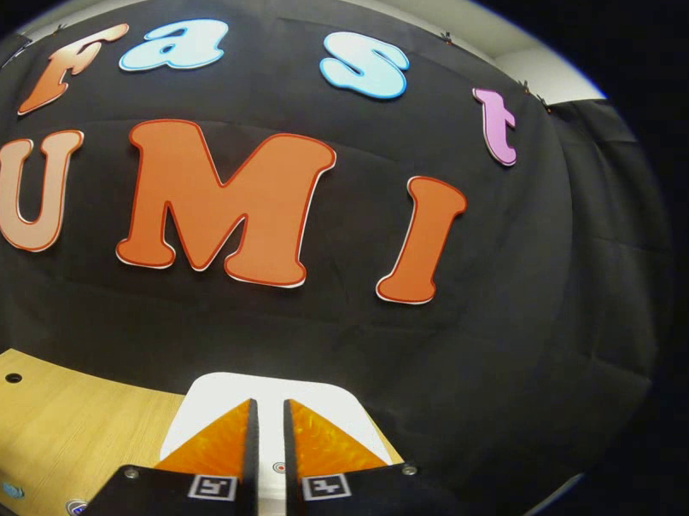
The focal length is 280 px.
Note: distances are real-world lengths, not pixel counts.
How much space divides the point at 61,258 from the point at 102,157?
9.42 inches

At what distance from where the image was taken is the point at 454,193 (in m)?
0.54

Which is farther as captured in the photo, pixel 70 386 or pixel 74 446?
pixel 70 386

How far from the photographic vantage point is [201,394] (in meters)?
0.22

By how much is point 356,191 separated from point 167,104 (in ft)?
1.22

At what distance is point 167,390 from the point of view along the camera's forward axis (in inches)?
18.02

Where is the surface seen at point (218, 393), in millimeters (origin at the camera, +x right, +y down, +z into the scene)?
(-127, 167, 237)

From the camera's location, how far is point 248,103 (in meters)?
0.37

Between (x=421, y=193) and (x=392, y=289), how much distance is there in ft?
0.74

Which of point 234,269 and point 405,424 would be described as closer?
point 234,269

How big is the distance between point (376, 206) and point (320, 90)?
26.2 centimetres

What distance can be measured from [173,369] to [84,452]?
0.30 meters

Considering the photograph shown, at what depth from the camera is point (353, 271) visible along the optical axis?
51.3 centimetres

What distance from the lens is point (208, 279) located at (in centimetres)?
42.4

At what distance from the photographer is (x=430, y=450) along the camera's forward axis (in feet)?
2.00

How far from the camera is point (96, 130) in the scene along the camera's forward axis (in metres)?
0.28

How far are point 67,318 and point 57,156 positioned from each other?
1.290ft

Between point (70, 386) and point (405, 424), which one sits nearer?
point (70, 386)

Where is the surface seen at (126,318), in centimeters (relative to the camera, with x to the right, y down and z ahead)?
(-40.7, 12.6, 38.5)

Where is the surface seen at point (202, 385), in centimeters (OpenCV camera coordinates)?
(-14.8, 16.0, 23.8)

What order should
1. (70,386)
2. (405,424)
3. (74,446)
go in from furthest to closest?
(405,424) → (70,386) → (74,446)

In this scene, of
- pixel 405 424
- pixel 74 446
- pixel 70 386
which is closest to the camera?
pixel 74 446

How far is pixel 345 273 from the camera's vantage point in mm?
508
